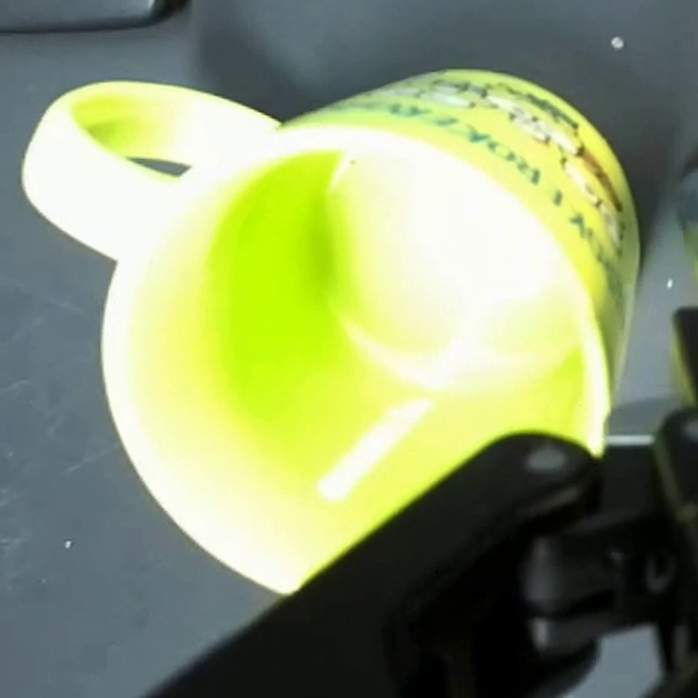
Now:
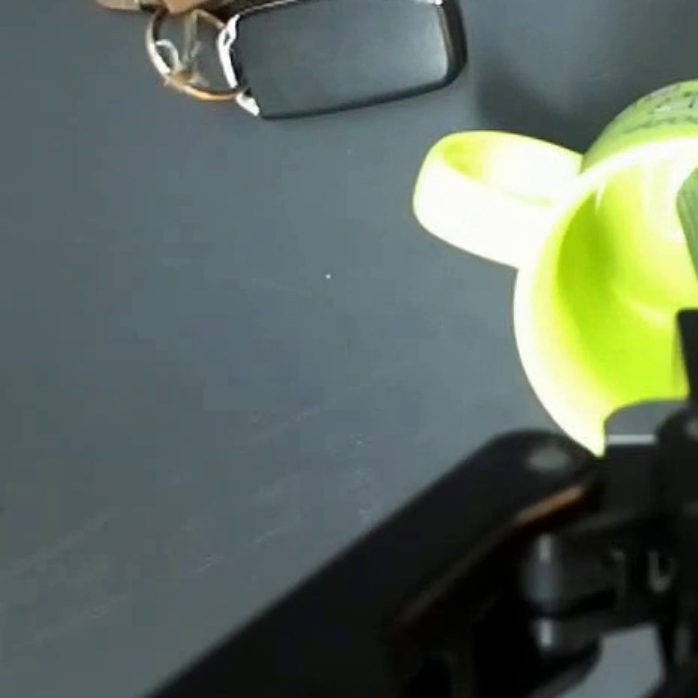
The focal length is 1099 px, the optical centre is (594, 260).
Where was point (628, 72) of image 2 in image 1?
[392, 49]
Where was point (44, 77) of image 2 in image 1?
out of view
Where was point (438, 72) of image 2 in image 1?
[141, 4]
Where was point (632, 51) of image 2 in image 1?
[399, 22]
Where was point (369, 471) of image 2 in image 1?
[16, 493]
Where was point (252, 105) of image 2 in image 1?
out of view
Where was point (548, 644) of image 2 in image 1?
on the gripper
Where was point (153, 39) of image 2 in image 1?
out of view
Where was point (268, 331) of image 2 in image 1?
out of view
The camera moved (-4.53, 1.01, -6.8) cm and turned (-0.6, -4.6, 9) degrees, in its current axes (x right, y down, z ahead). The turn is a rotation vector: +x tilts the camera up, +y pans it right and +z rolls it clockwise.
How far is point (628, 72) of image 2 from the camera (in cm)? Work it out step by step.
Match in image 1: (392, 49)
Lens distortion: small
Corrected for the turn = (392, 49) rotated by (0.6, 4.6, -9) degrees = (450, 67)
Disparity in x = 450 - 628 = -178 px
Pixels from centre = 450 - 594 = -144 px
Depth = (focal length * move right - pixels from centre * move ahead) / disparity = (1099 * (-4.53) - (-144) * (-6.8)) / (-178) = (-4978.47 - 979.2) / (-178) = -5957.67 / (-178) = 33.5 cm
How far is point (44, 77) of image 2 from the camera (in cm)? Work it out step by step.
Match in image 1: out of view, so can't triangulate
Estimated depth: about 35.6 cm
